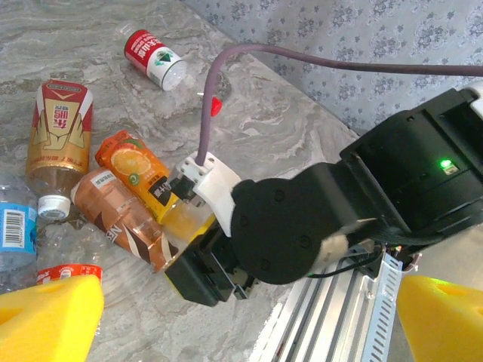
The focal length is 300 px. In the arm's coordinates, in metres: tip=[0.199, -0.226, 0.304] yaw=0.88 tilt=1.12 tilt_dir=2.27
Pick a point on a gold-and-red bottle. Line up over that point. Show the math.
Gold-and-red bottle: at (56, 132)
Going straight down, the gripper lands: below the picture
Gap right in the picture ≈ -0.160 m
Gap up in the picture ≈ 0.223 m
Picture right, in the arm's axes = (cos(yaw), sin(yaw)) = (cos(0.88), sin(0.88)) = (0.637, 0.771)
Picture up, in the arm's axes = (-sin(yaw), cos(yaw)) = (-0.771, 0.637)
Move = gap right * picture right + gap up * picture up = -0.160 * (0.637, 0.771) + 0.223 * (-0.771, 0.637) = (-0.274, 0.019) m
Goal = tip + move = (0.199, -0.226) + (-0.274, 0.019) = (-0.075, -0.207) m
Length of the move = sqrt((-0.274)^2 + 0.019^2) = 0.275 m
Already lined up (within 0.02 m)? 0.275 >= 0.02, so no
